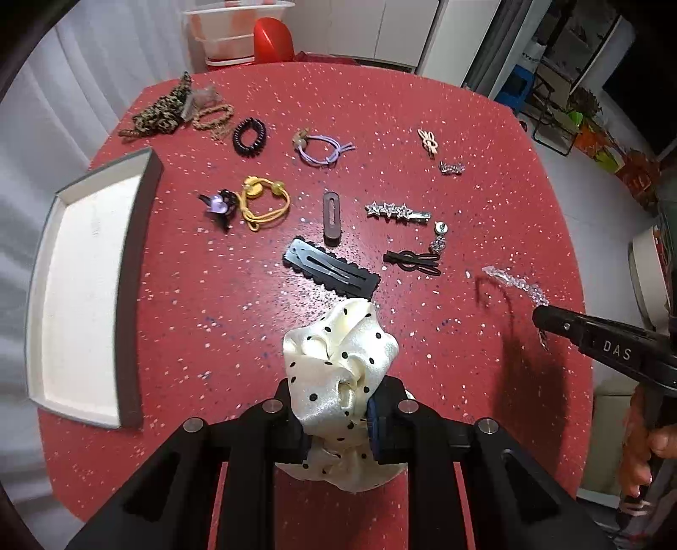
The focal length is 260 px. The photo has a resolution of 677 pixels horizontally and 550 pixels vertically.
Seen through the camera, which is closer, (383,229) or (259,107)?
(383,229)

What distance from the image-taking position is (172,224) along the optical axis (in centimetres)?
21.9

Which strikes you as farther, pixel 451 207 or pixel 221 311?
pixel 451 207

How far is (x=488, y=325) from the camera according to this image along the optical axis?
220 millimetres

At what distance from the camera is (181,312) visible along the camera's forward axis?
0.646 ft

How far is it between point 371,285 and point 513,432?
0.210m

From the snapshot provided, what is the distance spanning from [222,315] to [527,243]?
33.7cm

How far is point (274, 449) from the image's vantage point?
0.065 metres

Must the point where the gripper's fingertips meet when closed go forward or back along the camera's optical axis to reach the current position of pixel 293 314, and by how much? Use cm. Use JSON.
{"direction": "forward", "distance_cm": 7.6}

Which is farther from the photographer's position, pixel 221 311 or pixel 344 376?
pixel 221 311

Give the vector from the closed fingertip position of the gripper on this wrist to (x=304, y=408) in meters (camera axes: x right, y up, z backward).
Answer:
(-0.012, -0.004, 0.053)

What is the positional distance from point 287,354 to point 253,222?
15.7cm

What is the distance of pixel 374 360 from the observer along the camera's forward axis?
9.5 cm

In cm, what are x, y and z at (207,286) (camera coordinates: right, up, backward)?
(-11.6, 0.1, -20.6)

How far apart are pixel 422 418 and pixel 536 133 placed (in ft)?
7.150

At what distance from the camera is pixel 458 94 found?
344mm

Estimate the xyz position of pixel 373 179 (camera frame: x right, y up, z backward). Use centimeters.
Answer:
(3.3, 11.3, -25.4)

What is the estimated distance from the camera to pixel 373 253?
0.229 metres

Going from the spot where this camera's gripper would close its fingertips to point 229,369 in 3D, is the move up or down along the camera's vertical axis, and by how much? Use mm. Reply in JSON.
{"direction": "down", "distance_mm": 30}

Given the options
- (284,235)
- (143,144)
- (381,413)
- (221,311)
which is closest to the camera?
(381,413)

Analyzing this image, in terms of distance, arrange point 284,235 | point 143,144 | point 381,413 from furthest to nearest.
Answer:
1. point 143,144
2. point 284,235
3. point 381,413

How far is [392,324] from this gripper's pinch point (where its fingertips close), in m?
0.092

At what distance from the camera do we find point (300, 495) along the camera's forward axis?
16.3 cm

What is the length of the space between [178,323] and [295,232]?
5.20 inches

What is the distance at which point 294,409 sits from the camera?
0.255ft

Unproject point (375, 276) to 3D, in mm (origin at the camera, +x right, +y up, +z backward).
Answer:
(27, 9, -210)

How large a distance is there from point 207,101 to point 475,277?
0.419 meters
